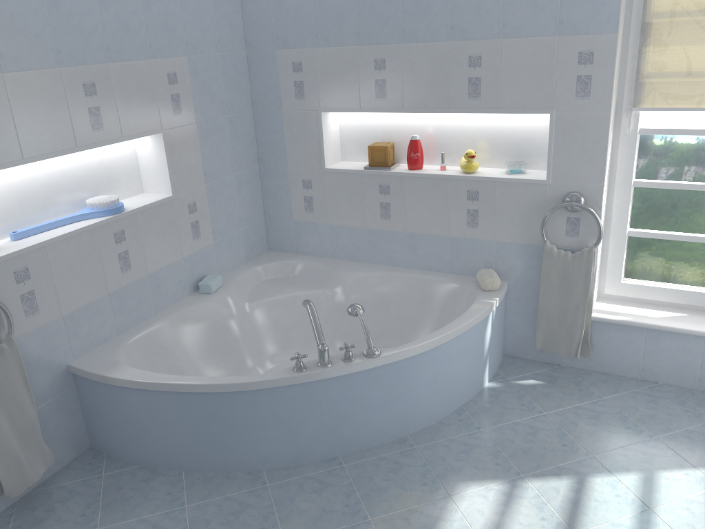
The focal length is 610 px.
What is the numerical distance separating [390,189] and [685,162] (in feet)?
4.77

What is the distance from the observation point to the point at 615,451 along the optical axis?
8.57ft

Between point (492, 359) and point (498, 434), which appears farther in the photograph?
point (492, 359)

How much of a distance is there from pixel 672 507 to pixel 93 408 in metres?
2.40

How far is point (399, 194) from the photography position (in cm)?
338

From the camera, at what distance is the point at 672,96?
9.09 feet

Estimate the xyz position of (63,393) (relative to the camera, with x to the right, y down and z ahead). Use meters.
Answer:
(-1.27, 0.57, 2.68)

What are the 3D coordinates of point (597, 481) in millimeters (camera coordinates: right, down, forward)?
(985, 869, 2451)

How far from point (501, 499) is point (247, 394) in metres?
1.09

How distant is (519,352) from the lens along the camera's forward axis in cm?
337

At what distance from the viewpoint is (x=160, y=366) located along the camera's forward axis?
9.79ft

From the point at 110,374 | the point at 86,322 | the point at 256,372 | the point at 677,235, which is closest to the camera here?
the point at 110,374

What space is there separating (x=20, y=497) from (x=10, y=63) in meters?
1.75

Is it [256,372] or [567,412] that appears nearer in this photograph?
[567,412]

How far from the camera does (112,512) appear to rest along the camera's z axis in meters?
2.44

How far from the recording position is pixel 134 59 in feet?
9.21

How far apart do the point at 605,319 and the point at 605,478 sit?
87 centimetres

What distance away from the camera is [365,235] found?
3571 mm

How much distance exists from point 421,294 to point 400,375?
82 centimetres

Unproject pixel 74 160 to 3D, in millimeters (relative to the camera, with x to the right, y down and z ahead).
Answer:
(-1278, -477, 2809)

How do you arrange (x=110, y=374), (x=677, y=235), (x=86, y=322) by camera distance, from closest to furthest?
(x=110, y=374) → (x=86, y=322) → (x=677, y=235)

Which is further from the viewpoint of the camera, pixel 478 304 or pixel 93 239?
pixel 478 304

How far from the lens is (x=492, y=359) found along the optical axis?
317 cm
